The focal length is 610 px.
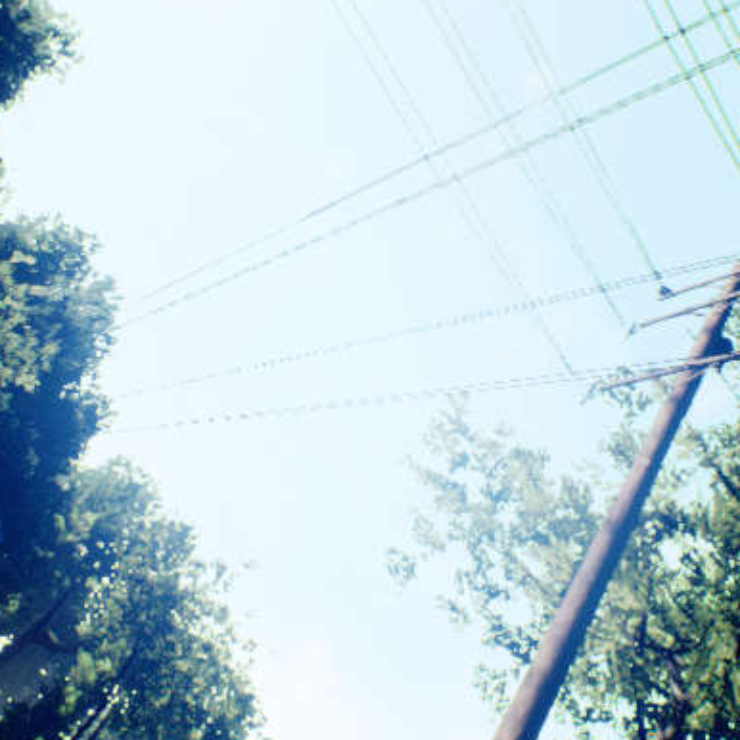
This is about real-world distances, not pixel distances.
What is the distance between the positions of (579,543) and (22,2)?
198ft

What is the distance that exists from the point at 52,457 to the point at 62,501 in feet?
22.4

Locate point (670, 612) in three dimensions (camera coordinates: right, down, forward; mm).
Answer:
(5092, 4069, 11220)

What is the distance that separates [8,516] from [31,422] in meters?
11.0

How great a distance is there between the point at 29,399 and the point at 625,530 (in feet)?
221

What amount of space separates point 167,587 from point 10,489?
54.0 ft

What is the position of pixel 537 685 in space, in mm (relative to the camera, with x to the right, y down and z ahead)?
(1074, 2023, 4270)

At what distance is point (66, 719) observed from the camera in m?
70.6

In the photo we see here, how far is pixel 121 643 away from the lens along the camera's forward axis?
252ft

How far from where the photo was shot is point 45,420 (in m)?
60.8

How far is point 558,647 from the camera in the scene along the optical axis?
176 inches

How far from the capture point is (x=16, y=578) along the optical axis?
76.0m

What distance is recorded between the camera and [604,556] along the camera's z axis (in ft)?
16.5

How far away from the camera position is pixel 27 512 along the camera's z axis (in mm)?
58567

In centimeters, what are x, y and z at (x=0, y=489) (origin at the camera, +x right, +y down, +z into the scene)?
(-3263, 1025, 5355)

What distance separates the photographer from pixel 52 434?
61.4 metres

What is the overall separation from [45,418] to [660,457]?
217ft

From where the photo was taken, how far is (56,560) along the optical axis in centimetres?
7851
